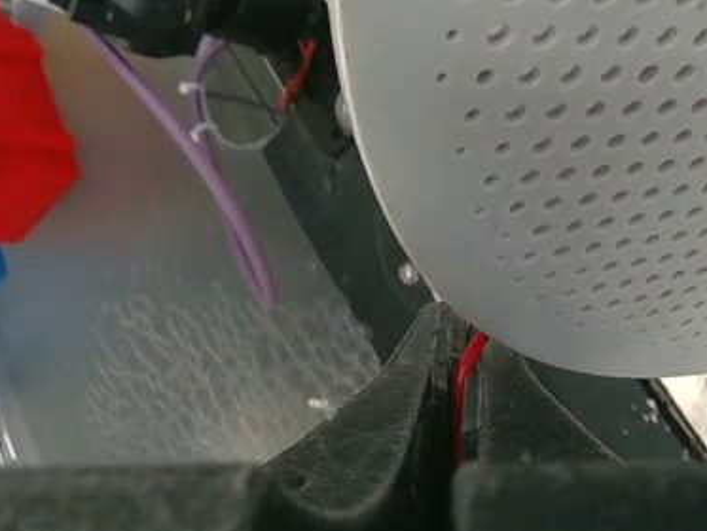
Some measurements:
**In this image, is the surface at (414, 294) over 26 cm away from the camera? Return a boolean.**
true

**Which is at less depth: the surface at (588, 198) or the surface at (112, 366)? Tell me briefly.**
The surface at (588, 198).

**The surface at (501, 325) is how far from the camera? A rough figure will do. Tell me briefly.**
Roughly 11 cm.

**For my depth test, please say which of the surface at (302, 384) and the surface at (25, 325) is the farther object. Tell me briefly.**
The surface at (25, 325) is the more distant one.

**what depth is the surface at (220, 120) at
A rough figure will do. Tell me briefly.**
I'd estimate 56 cm.

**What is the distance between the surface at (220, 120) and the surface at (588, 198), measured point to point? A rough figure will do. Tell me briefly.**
Around 49 cm.

